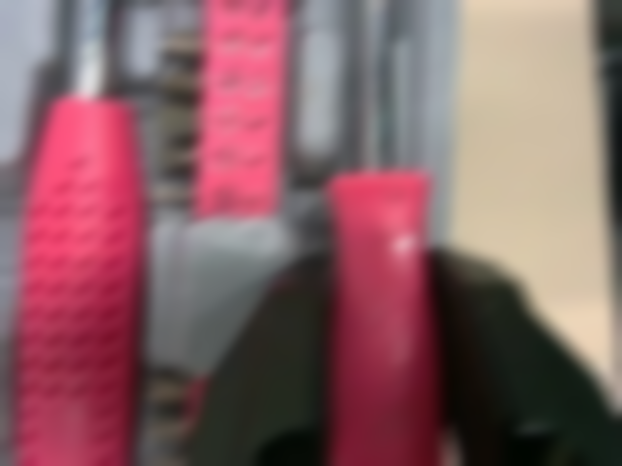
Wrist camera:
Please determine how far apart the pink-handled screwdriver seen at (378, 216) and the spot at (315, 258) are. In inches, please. Roughly 0.6 inches
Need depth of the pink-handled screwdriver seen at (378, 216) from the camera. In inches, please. Roughly 3.5 inches
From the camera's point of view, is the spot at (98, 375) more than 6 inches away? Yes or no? No
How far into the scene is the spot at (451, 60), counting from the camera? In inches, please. Roughly 4.4 inches
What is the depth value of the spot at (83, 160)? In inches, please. Roughly 4.0 inches
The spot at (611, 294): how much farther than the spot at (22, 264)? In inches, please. Roughly 1.4 inches
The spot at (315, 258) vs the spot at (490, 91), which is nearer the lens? The spot at (315, 258)
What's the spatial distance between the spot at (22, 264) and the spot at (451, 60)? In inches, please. Roughly 3.7 inches
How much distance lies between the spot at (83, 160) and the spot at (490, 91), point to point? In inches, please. Roughly 3.8 inches
